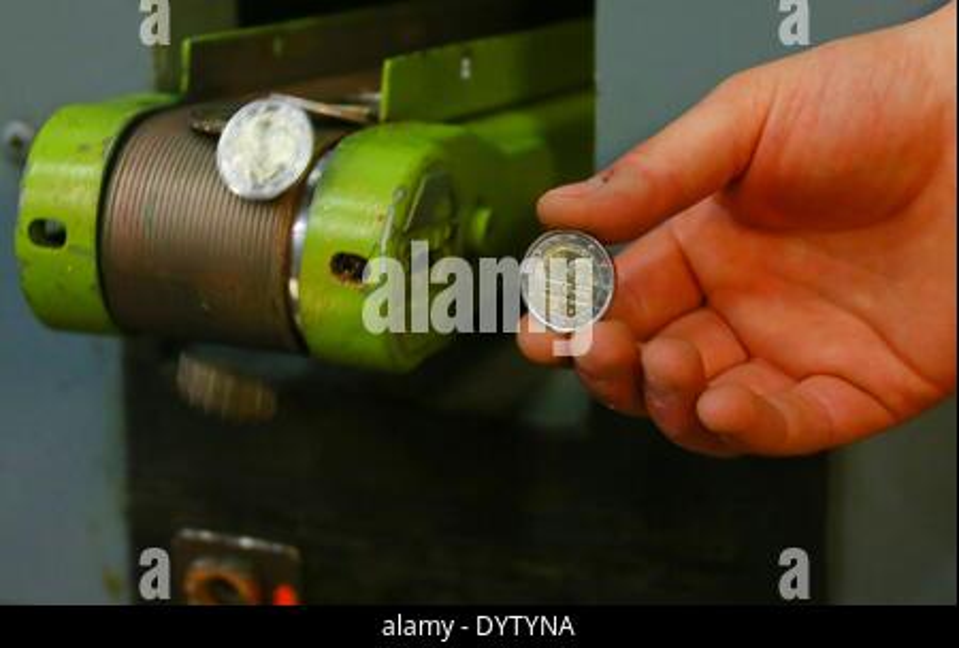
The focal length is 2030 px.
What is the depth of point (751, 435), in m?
0.494
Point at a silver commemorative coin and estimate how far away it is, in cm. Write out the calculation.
Position in the image: (265, 148)
Edge pixels: (233, 192), (295, 107)
Size in pixels = sqrt((295 - 233)^2 + (192 - 107)^2) = 105 px
Real size: about 2.7 cm
Distance = focal length * real size / size in pixels = 2030 * 2.7 / 105 = 52.2 cm
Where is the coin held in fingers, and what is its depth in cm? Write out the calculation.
Position in the image: (567, 280)
Edge pixels: (559, 231), (574, 331)
Size in pixels = sqrt((574 - 559)^2 + (331 - 231)^2) = 101 px
Real size: about 2.5 cm
Distance = focal length * real size / size in pixels = 2030 * 2.5 / 101 = 50.2 cm
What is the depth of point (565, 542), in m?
0.615
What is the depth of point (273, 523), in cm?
63.8
